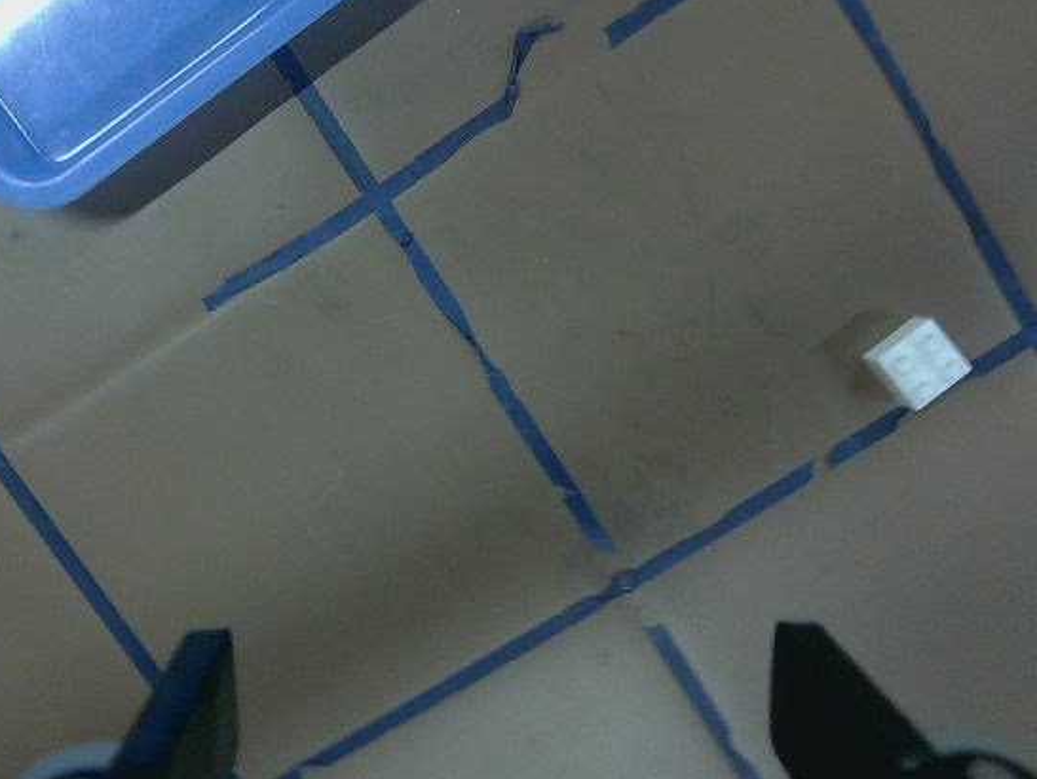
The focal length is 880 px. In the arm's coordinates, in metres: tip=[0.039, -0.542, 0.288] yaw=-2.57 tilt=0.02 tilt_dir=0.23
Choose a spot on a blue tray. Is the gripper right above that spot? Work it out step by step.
Blue tray: pixel (56, 14)
Going straight down, the gripper lands at: (467, 394)
Error right in the image ≈ -0.197 m
Error up in the image ≈ 0.189 m
Image right, in the arm's axes = (cos(yaw), sin(yaw)) = (cos(-2.57), sin(-2.57)) = (-0.841, -0.541)
Image up, in the arm's axes = (-sin(yaw), cos(yaw)) = (0.541, -0.841)
Move = error right × image right + error up × image up = -0.197 × (-0.841, -0.541) + 0.189 × (0.541, -0.841) = (0.268, -0.052) m
Target = tip + move = (0.039, -0.542) + (0.268, -0.052) = (0.307, -0.594) m
Length of the move = √(0.268² + (-0.052)²) = 0.273 m
Lined up (within 0.02 m)? 0.273 ≥ 0.02, so no
